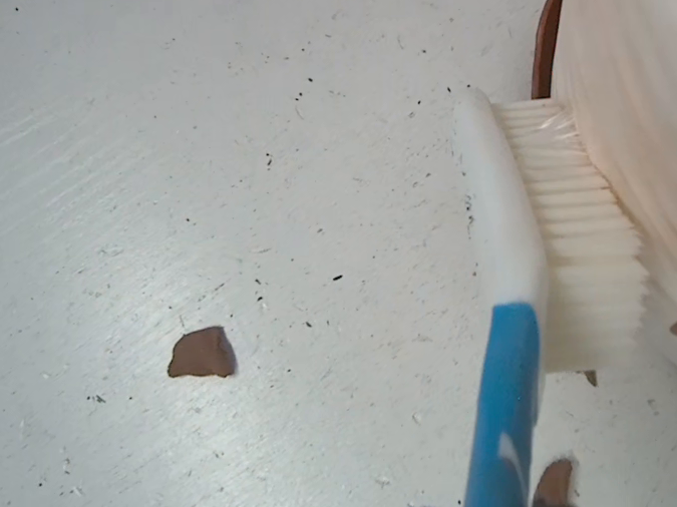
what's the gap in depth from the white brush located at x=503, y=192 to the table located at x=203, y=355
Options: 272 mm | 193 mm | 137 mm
137 mm
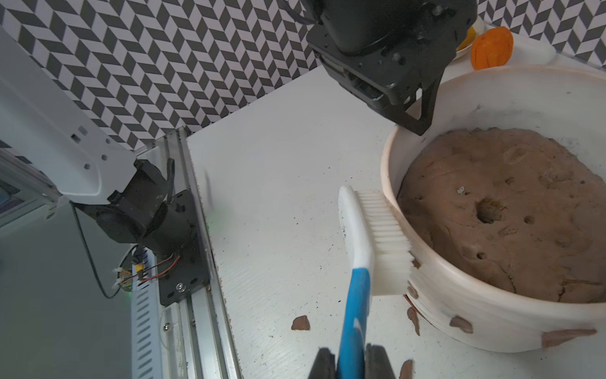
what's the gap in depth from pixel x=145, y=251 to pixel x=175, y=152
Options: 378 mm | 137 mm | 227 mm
137 mm
